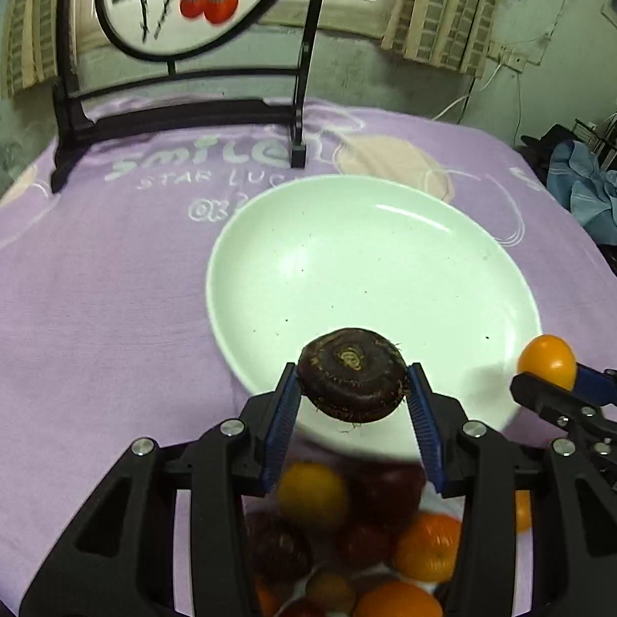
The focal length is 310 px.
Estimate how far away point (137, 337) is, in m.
0.17
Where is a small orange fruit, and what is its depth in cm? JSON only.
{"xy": [428, 545], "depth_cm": 11.0}
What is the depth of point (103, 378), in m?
0.15
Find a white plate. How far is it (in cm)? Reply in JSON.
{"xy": [322, 254], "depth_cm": 25.2}
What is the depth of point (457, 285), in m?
0.26
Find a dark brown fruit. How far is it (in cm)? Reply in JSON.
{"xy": [353, 376], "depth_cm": 10.5}
